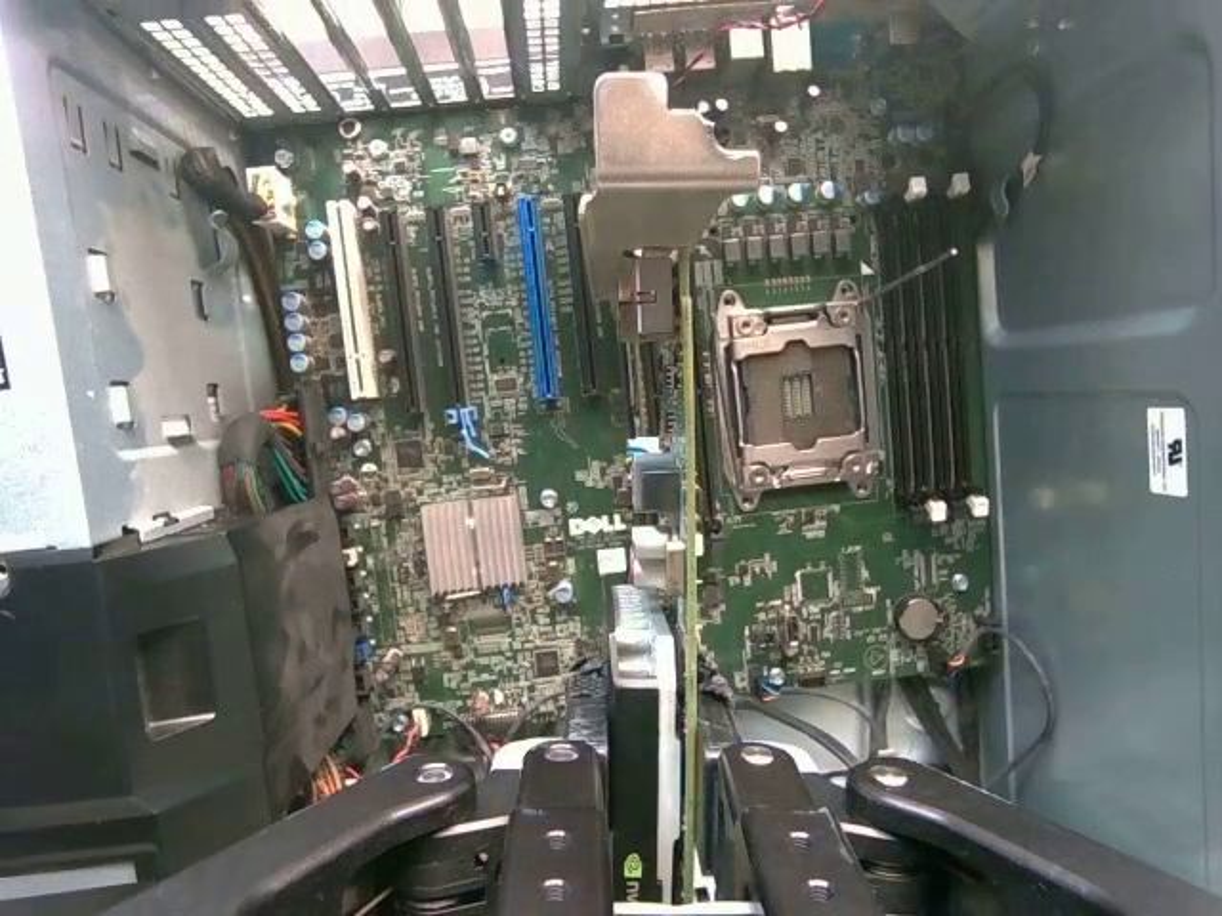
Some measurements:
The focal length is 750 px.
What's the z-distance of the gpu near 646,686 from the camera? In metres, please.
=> The gpu near 646,686 sits about 0.121 metres away.
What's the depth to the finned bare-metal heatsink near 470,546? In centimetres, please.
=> The camera is 34.8 centimetres from the finned bare-metal heatsink near 470,546.
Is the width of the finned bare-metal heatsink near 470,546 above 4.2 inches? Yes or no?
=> no
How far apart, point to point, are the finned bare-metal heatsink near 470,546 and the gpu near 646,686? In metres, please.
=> I get 0.237 metres.
